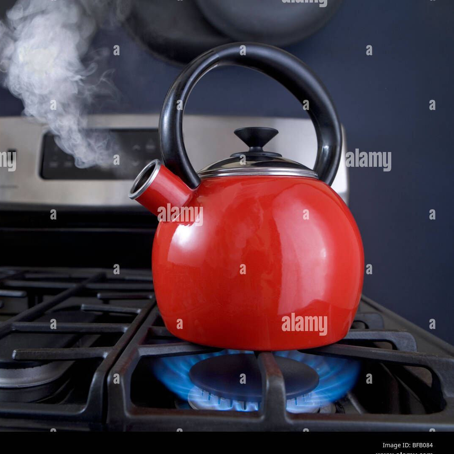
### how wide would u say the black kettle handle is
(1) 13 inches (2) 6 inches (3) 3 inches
(2)

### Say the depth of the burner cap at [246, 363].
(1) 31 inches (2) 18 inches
(2)

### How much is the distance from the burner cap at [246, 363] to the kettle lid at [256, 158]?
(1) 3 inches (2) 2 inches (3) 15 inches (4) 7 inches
(4)

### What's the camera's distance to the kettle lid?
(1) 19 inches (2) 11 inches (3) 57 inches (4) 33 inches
(1)

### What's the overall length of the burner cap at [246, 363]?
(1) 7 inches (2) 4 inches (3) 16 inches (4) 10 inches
(2)

